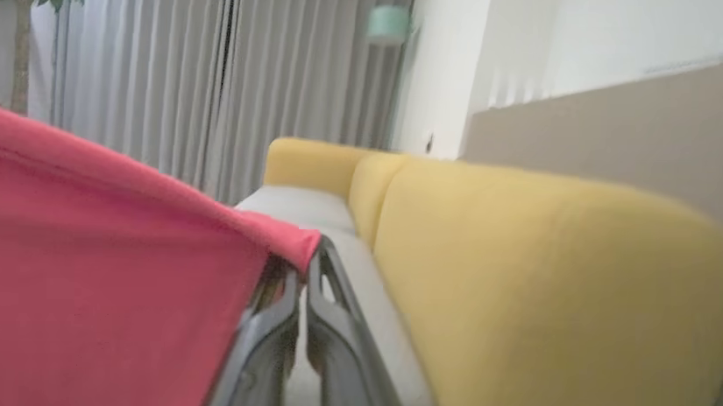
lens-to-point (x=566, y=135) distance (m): 1.11
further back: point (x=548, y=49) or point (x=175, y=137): point (x=175, y=137)
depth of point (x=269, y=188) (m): 2.56
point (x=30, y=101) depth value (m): 3.03
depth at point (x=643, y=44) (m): 1.29
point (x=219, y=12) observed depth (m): 3.46
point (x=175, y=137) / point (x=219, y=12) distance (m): 1.10
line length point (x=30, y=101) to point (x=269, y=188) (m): 2.19
